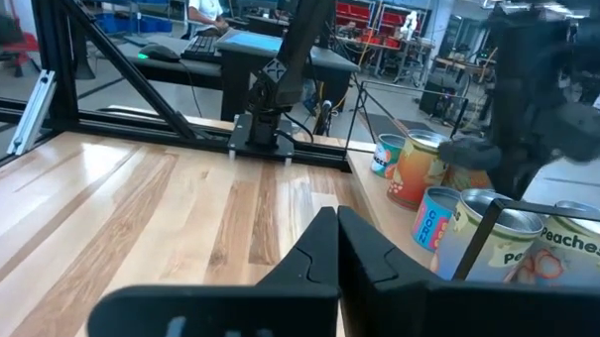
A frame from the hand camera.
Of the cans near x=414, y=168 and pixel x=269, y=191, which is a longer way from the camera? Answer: Pixel x=269, y=191 is deeper.
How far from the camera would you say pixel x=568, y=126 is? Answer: Depth: 30.0 centimeters.
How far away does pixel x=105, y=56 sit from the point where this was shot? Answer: About 54.2 centimeters.
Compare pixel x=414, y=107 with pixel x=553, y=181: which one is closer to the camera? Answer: Closer: pixel x=553, y=181
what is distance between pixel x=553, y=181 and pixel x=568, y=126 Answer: 331.1 centimeters or so.
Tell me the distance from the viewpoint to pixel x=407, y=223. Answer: That's 42.4 centimeters.
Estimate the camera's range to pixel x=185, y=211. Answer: Roughly 44.3 centimeters from the viewpoint.
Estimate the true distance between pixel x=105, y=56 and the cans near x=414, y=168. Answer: That's roughly 53.3 centimeters.
